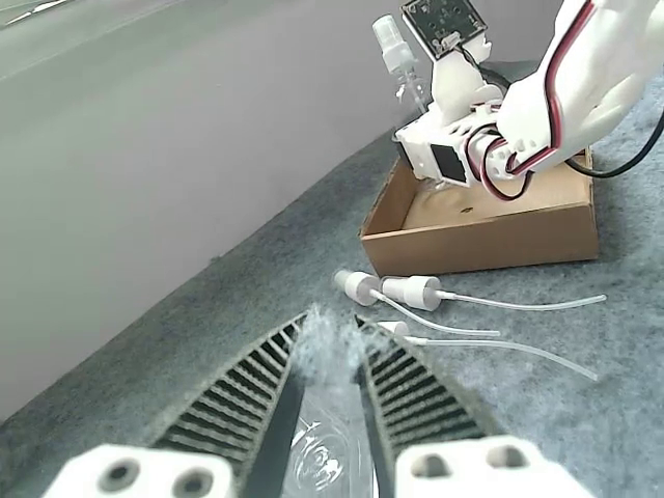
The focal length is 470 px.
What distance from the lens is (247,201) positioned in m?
0.543

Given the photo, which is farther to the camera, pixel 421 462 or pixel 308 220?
pixel 308 220

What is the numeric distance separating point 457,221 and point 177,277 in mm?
299

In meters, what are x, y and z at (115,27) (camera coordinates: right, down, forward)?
(-0.193, -0.197, 0.420)

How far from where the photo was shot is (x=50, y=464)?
0.351 metres

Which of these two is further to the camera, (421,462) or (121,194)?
(121,194)

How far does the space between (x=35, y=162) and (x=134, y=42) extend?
14.1 cm

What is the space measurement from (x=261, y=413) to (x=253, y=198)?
466 millimetres

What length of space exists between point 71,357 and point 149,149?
216mm

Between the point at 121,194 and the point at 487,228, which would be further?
the point at 121,194

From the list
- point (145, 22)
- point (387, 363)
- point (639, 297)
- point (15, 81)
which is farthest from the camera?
point (145, 22)

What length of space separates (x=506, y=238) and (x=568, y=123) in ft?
0.307

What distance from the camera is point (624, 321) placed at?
25.3 cm

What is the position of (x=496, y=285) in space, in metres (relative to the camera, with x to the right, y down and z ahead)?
(0.110, 0.025, 0.315)

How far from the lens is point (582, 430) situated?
21.6cm

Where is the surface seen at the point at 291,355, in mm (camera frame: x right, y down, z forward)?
(-10, 26, 115)

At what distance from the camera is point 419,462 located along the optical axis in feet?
0.259

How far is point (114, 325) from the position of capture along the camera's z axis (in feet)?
1.558

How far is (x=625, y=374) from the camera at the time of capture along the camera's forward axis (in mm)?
229

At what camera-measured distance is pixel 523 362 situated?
0.846ft

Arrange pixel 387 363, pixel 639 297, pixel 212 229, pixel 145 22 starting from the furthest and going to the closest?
pixel 212 229 > pixel 145 22 > pixel 639 297 > pixel 387 363

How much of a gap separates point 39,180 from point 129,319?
0.515 feet

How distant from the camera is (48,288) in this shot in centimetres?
43.5
